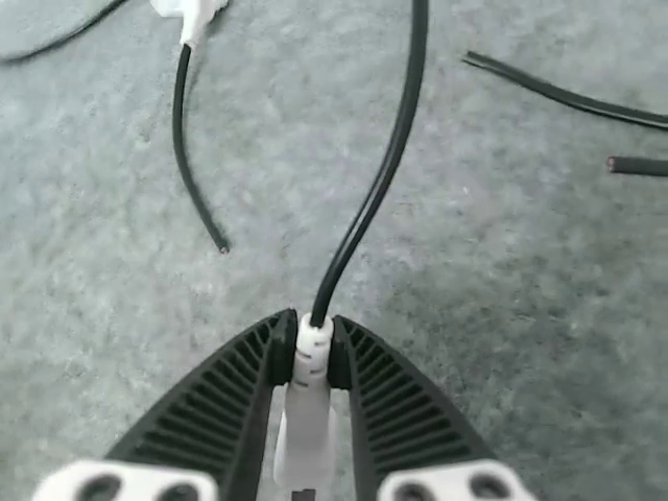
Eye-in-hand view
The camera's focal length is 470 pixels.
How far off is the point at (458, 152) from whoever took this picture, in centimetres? ~18.0 cm.
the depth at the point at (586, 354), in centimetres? ~14.3 cm.
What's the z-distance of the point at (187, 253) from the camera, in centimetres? ~20.2 cm.
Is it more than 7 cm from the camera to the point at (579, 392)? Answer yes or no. Yes.
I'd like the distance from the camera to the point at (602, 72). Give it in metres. ~0.174 m.
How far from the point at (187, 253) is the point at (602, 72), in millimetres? ~178 mm.
